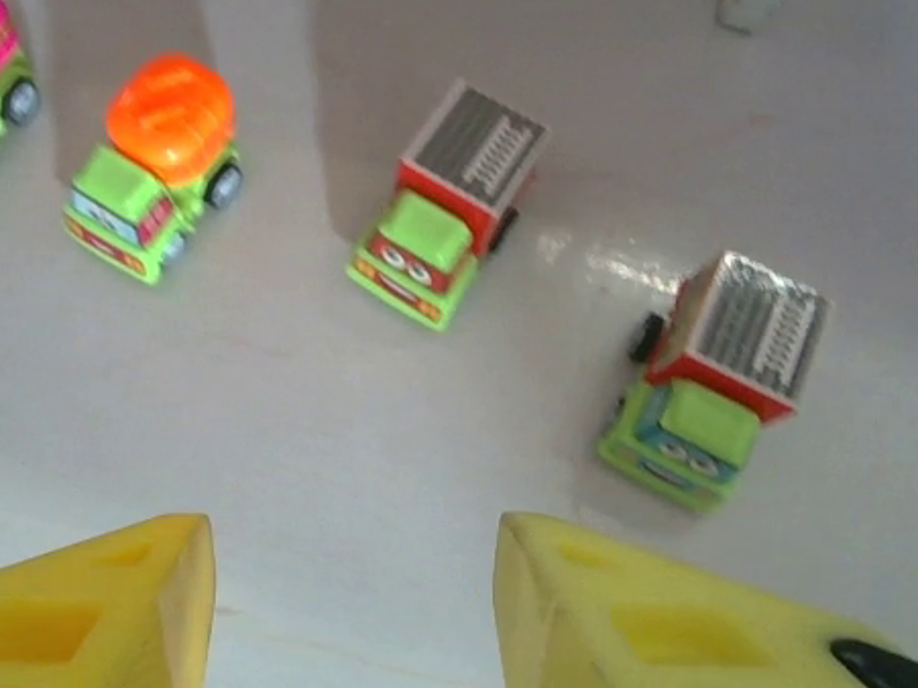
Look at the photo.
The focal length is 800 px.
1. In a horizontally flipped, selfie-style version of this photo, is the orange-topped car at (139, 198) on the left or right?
right
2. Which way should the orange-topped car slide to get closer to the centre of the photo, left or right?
right
